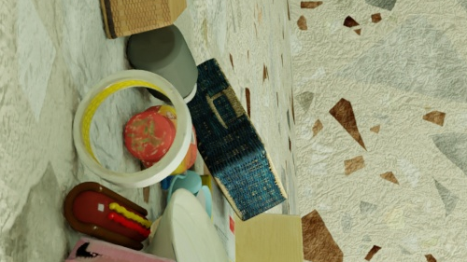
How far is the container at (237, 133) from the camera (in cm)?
107.6
